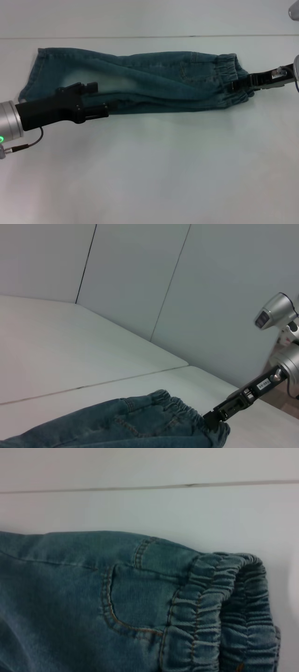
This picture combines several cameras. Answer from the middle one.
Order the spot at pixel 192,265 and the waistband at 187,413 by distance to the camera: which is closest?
waistband at 187,413
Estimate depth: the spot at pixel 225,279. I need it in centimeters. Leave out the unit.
90
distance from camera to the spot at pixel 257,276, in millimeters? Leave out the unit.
853
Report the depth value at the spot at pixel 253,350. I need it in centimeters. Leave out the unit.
87
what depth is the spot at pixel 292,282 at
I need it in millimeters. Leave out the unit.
809
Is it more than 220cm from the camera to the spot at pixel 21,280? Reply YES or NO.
NO.
